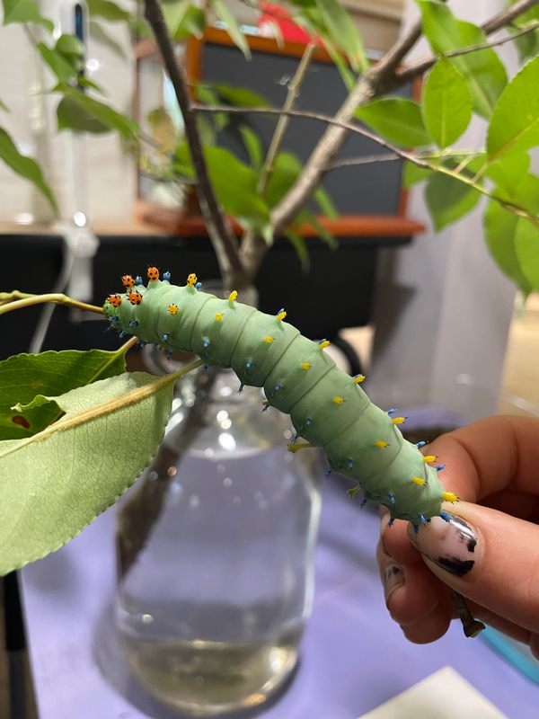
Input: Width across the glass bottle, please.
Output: Something like 9.8 cm.
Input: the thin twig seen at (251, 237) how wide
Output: Around 0.5 cm, I'd say.
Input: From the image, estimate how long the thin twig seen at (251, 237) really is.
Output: Maybe 11.7 cm.
